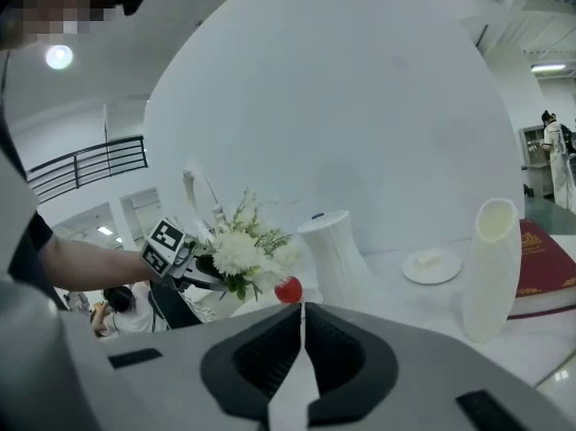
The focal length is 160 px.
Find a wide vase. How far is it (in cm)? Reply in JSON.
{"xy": [334, 256], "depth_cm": 20.8}
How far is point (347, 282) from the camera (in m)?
0.214
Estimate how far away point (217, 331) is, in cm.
6.3
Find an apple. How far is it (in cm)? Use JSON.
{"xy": [288, 289], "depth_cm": 42.8}
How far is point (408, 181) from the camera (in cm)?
41.6
